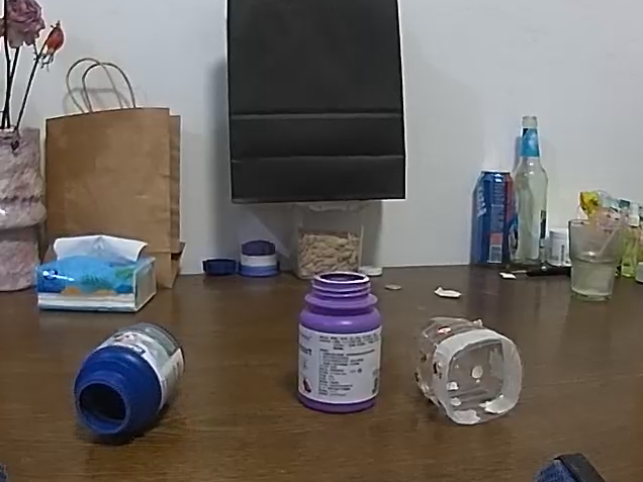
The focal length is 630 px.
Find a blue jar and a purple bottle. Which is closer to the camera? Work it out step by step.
Blue jar: pixel (124, 382), depth ≈ 39.9 cm
Purple bottle: pixel (338, 336), depth ≈ 44.6 cm
Compare the depths: 39.9 < 44.6
Closer to the camera: blue jar
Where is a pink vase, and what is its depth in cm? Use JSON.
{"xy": [1, 163], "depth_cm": 81.1}
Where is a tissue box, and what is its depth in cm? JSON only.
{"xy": [97, 273], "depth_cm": 73.9}
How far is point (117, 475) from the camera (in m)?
0.368
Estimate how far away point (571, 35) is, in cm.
101.4
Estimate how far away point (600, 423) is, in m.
0.417
